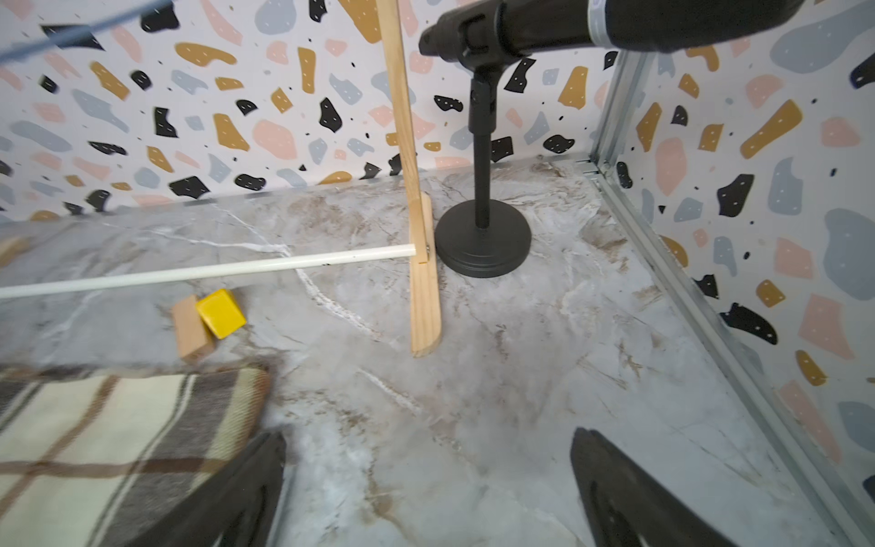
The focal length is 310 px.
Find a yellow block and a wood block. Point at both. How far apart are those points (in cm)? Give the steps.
Yellow block: pixel (220, 312), depth ≈ 30.9 cm
Wood block: pixel (196, 344), depth ≈ 29.1 cm
Gap in the image plane ≈ 2.8 cm
Depth gap = 30.9 - 29.1 = 1.8 cm
Straight-line distance = √(gap in the image plane² + depth gap²) = √(2.8² + 1.8²) = 3.3 cm
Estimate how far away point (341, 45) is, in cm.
37.3
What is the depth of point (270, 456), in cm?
8.8
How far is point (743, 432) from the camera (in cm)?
22.0
